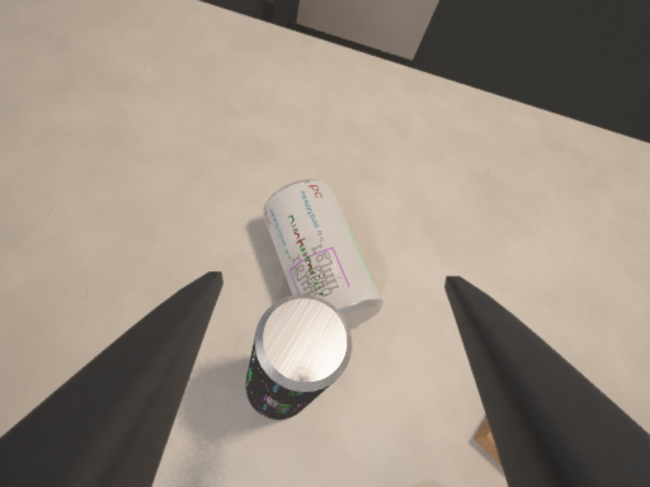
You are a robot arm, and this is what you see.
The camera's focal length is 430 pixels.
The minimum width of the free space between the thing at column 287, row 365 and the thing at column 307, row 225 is 1.3 cm.
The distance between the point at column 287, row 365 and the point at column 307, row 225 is 14.6 cm.
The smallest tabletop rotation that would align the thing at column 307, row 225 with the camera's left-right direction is 68 degrees.
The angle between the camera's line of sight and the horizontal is 59 degrees.
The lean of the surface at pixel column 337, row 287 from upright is 75 degrees.
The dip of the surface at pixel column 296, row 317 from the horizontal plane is 0 degrees.
